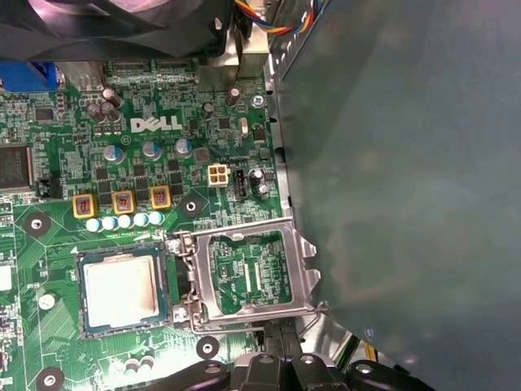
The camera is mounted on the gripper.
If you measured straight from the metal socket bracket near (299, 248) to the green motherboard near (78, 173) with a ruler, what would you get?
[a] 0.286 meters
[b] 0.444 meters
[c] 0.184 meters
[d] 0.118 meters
[d] 0.118 meters
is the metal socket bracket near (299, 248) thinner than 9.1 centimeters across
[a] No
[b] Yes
[b] Yes
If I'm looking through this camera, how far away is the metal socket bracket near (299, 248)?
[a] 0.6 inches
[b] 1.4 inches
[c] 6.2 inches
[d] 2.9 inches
[c] 6.2 inches
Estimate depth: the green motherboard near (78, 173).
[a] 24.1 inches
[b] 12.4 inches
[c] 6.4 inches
[c] 6.4 inches
